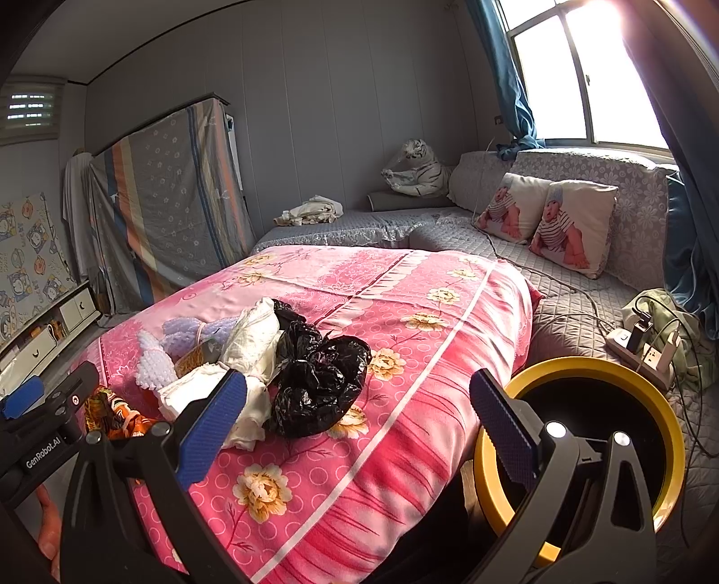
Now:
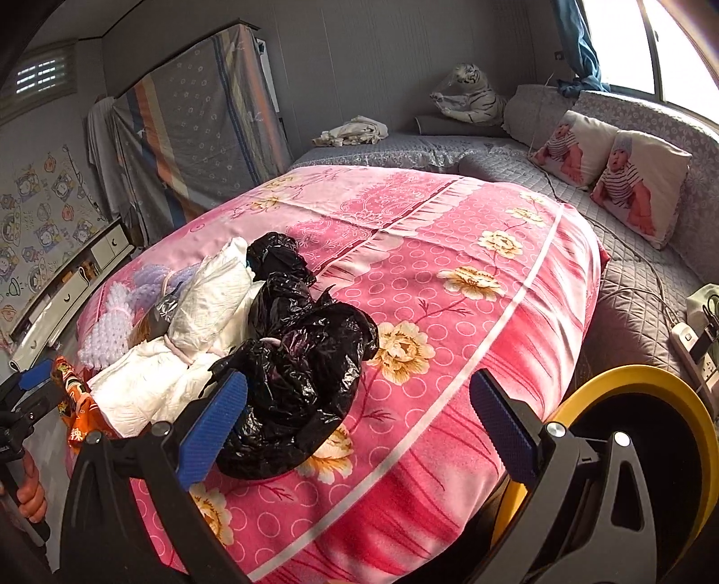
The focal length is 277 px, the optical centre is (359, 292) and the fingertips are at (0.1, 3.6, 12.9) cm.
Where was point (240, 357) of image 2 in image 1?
[288, 366]
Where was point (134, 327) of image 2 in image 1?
[179, 360]
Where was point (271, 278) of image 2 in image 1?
[294, 324]
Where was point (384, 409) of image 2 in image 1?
[380, 394]
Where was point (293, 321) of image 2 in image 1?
[314, 349]
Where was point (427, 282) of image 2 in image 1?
[394, 325]
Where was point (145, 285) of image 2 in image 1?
[179, 332]
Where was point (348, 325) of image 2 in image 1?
[353, 344]
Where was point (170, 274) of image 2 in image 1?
[203, 325]
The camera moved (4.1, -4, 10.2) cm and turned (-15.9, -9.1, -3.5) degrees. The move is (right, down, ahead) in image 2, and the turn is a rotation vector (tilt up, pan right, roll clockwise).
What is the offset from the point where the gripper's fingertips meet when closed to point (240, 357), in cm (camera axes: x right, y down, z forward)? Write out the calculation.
In image 1: (288, 366)
Lens distortion: too large to triangulate
Depth by eye: about 13.9 cm
Right of the camera: about -6.5 cm
Down from the camera: about 3.6 cm
Offset = (right, down, depth) - fingertips = (-6.5, 3.6, 13.9) - (0.1, 3.6, 12.9) = (-6.6, 0.0, 1.0) cm
Would the fingertips close on that exact spot? no
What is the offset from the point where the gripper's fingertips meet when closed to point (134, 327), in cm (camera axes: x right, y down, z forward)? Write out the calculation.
In image 1: (179, 360)
Lens distortion: too large to triangulate
Depth by eye: about 17.3 cm
Right of the camera: about -18.8 cm
Down from the camera: about 3.0 cm
Offset = (right, down, depth) - fingertips = (-18.8, 3.0, 17.3) - (0.1, 3.6, 12.9) = (-18.9, -0.6, 4.4) cm
Would the fingertips close on that exact spot? no
